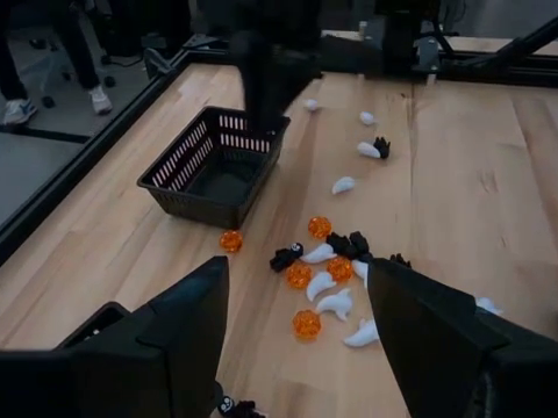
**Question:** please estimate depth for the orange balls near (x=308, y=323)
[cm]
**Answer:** I'd estimate 30.8 cm.

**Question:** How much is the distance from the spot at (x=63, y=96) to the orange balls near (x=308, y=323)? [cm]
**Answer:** roughly 264.9 cm

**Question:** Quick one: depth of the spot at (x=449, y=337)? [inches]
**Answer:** Approximately 2.8 in.

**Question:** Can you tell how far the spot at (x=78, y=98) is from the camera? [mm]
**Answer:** Depth: 2370 mm.

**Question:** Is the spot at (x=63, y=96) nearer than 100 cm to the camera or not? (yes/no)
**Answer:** no

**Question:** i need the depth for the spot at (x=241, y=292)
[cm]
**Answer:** I'd estimate 33.6 cm.

